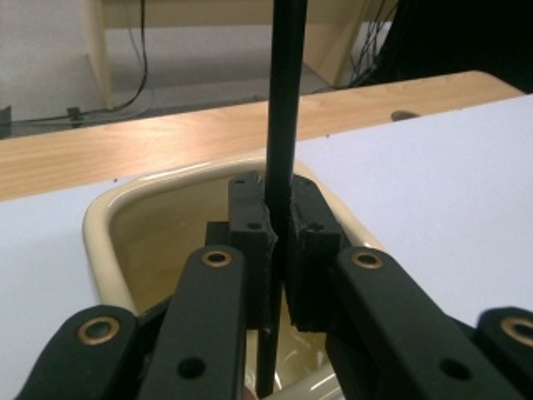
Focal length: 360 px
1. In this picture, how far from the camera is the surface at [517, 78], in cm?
roughly 113.2 cm
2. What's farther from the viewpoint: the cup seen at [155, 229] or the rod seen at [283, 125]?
the cup
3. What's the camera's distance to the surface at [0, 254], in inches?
roughly 8.0 in
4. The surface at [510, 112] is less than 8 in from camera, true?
no
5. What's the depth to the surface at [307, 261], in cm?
roughly 8.2 cm
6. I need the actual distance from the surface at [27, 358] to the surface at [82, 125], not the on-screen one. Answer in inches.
roughly 57.3 in
